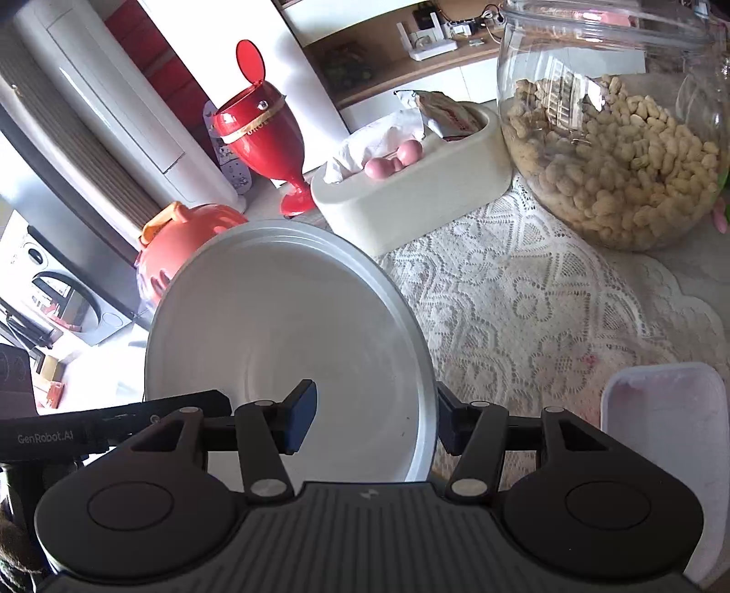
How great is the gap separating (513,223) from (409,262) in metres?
0.13

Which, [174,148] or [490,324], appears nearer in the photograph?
[490,324]

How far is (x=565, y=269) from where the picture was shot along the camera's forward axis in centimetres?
29.1

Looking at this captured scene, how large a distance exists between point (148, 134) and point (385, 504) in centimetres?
160.6

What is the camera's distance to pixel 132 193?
121.4 cm

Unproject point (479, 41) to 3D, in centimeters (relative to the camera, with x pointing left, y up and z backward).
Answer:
(-52.0, 126.2, -118.5)

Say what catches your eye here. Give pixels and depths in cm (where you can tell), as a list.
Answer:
- peanut jar (612, 137): 22.6 cm
- white tray (671, 411)

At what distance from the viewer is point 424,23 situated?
121.6 cm

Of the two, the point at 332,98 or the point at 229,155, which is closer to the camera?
the point at 332,98

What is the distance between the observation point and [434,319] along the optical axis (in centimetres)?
33.9

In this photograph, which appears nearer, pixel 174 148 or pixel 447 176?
pixel 447 176

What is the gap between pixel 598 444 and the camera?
63 mm

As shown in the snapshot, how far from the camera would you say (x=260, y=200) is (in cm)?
158.6

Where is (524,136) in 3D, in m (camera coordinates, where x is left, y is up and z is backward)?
(-0.154, 0.170, -0.283)

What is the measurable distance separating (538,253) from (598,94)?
18.1 cm

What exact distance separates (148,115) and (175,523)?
5.276ft

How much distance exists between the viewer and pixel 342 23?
99.1 centimetres

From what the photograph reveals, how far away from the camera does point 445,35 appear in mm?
1254
